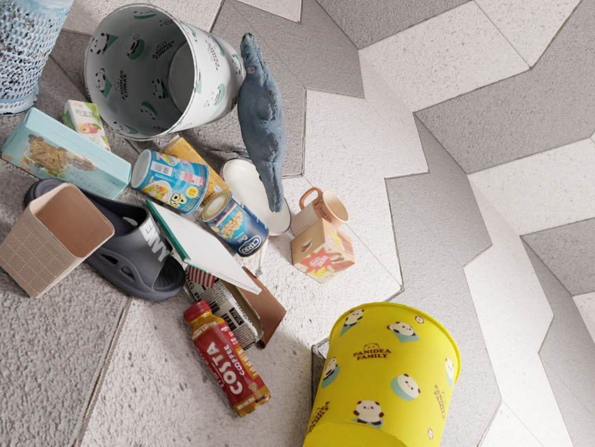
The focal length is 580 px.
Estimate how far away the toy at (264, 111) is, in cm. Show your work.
Opposite edges: (250, 33), (270, 210)
True size ~ 35.5 cm
Size in pixels = sqrt((270 - 250)**2 + (210 - 33)**2) = 178 px
Depth = focal length * true size / size in pixels = 580 * 35.5 / 178 = 115.7 cm
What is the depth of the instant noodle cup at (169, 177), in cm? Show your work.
Opposite edges: (132, 172), (206, 192)
True size ~ 13.2 cm
Size in pixels = sqrt((206 - 132)**2 + (192 - 172)**2) = 77 px
Depth = focal length * true size / size in pixels = 580 * 13.2 / 77 = 99.4 cm
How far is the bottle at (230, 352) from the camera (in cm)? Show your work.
Opposite edges: (191, 305), (255, 409)
True size ~ 18.1 cm
Size in pixels = sqrt((255 - 191)**2 + (409 - 305)**2) = 122 px
Depth = focal length * true size / size in pixels = 580 * 18.1 / 122 = 86.0 cm
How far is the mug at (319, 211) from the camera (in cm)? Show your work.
Opposite edges: (292, 217), (348, 217)
True size ~ 12.6 cm
Size in pixels = 348 - 292 = 56 px
Depth = focal length * true size / size in pixels = 580 * 12.6 / 56 = 130.5 cm
